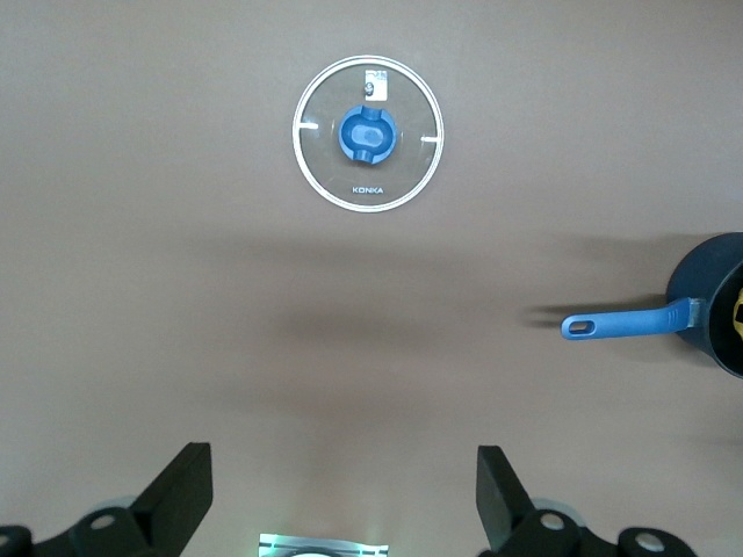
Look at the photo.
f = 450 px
left/right distance from the fingertips to the small white tag at column 375, row 87
I need it in inches.
Answer: Right: 0.4 inches.
Given the gripper's current pointing direction, how far ahead of the fingertips is the small white tag at column 375, row 87? I need it in inches.
Answer: 14.2 inches.
Give the sideways, vertical and forward/back distances from the fingertips to the lid at column 367, row 130. I need it in inches.
Answer: Right: 0.1 inches, up: 7.6 inches, forward: 12.7 inches.
